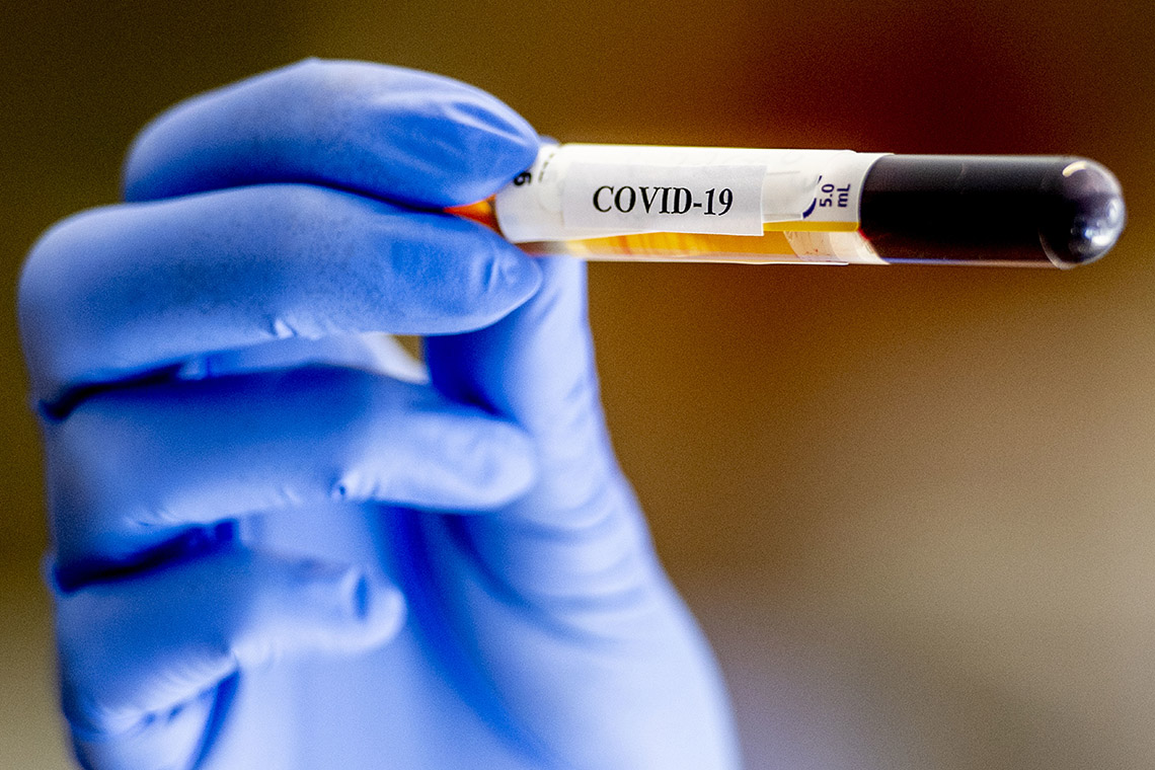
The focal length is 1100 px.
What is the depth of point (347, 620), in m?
0.17
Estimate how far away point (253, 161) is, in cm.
17.3
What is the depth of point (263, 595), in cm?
16.8
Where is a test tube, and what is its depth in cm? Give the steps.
Location: (807, 205)
Edges: (452, 209), (1122, 214)
Size in the image = sqrt((1122 - 452)**2 + (214 - 209)**2) = 670 px
Physical size ~ 8.3 cm
Distance from the camera = focal length * physical size / size in the image = 1100 * 8.3 / 670 = 13.6 cm
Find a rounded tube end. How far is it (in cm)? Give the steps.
Location: (1081, 214)
Edges: (1069, 266), (1094, 162)
Size in the image = sqrt((1094 - 1069)**2 + (266 - 162)**2) = 107 px
Physical size ~ 1.2 cm
Distance from the camera = focal length * physical size / size in the image = 1100 * 1.2 / 107 = 12.3 cm
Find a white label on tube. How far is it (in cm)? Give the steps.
Location: (679, 189)
Edges: (499, 197), (859, 186)
Size in the image = sqrt((859 - 499)**2 + (197 - 186)**2) = 360 px
Physical size ~ 4.6 cm
Distance from the camera = focal length * physical size / size in the image = 1100 * 4.6 / 360 = 14.1 cm
